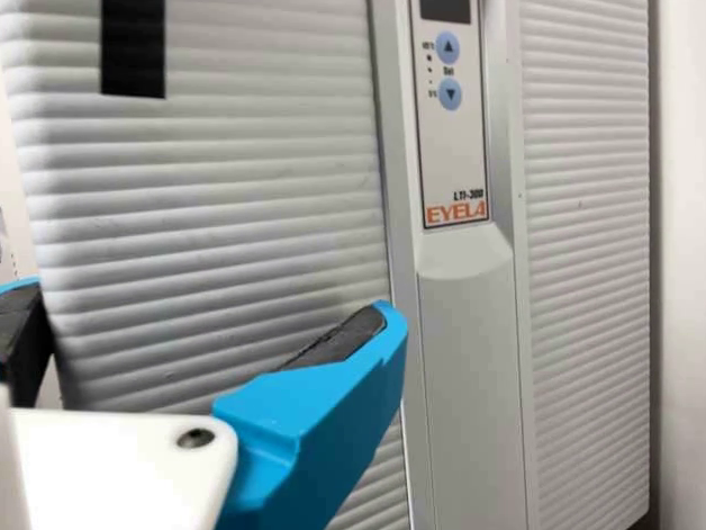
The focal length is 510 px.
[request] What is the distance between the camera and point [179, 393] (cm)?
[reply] 12.6
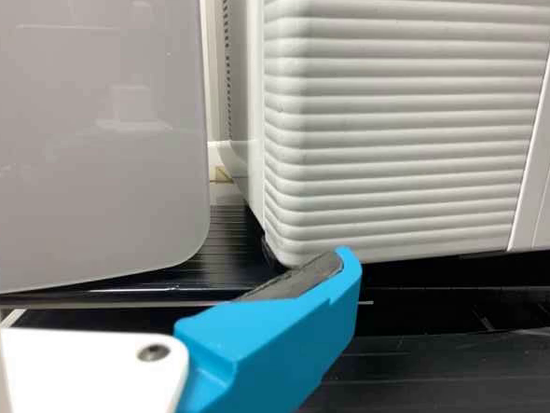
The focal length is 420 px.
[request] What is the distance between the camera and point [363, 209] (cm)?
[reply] 20.1
